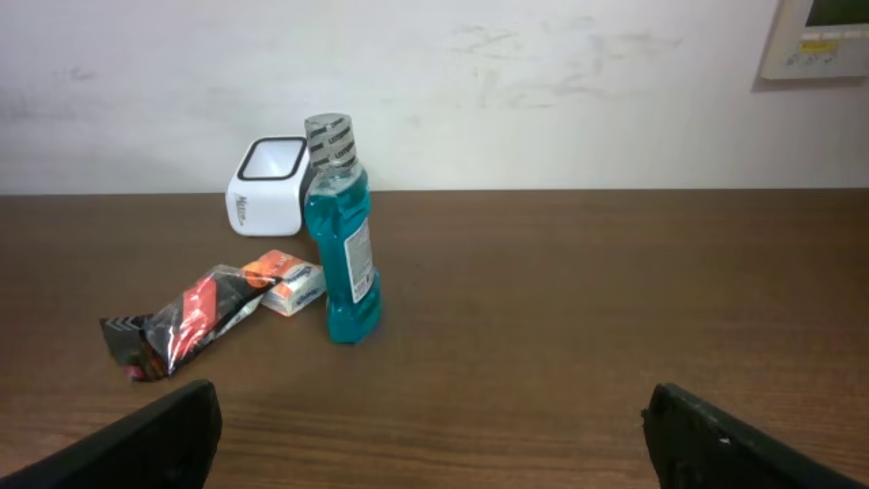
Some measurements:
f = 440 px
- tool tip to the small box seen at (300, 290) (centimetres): 32
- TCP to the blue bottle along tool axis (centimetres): 21
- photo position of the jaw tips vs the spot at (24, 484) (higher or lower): higher
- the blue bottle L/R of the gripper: left
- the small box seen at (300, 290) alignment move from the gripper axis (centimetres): 12 left; 13 down
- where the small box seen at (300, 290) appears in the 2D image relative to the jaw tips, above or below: above
